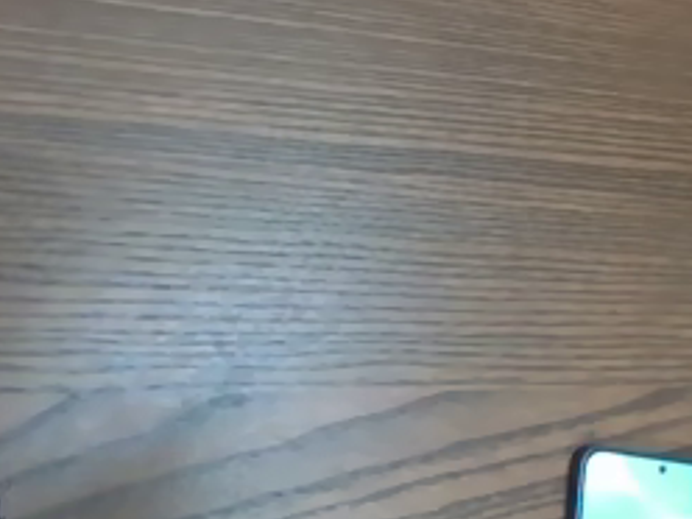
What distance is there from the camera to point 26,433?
11.49 inches

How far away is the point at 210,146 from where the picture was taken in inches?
12.84

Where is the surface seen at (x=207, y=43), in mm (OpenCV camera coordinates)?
(-49, -78, 333)

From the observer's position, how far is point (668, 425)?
0.36 meters

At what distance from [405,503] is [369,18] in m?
0.18

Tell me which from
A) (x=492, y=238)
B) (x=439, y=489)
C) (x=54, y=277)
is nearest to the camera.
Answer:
(x=54, y=277)

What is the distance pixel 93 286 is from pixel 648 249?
0.733ft

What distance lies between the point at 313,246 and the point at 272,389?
53mm

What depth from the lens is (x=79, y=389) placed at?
0.30 m

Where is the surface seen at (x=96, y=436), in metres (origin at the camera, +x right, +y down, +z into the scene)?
(-0.078, 0.056, 0.298)

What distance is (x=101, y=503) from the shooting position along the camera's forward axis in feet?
0.97

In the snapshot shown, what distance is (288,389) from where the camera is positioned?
12.57 inches

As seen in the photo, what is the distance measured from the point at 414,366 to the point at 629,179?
130 mm

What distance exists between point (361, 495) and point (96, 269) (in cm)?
11.8

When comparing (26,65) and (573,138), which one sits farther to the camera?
(573,138)

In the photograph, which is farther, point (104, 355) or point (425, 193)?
point (425, 193)

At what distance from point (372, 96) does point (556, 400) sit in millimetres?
138

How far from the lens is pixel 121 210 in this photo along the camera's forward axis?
1.026 feet

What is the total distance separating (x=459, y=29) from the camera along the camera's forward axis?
367mm

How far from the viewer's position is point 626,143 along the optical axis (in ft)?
1.26

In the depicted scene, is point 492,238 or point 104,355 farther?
point 492,238

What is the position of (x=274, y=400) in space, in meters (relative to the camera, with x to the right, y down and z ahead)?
(-0.024, 0.048, 0.317)

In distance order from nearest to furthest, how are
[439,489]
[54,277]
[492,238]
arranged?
1. [54,277]
2. [439,489]
3. [492,238]
